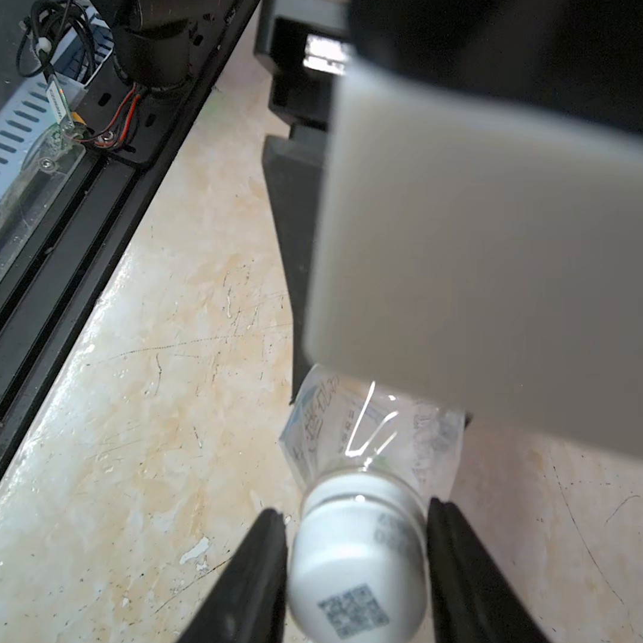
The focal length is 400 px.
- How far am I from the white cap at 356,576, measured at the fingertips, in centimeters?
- 1.5 cm in a straight line.
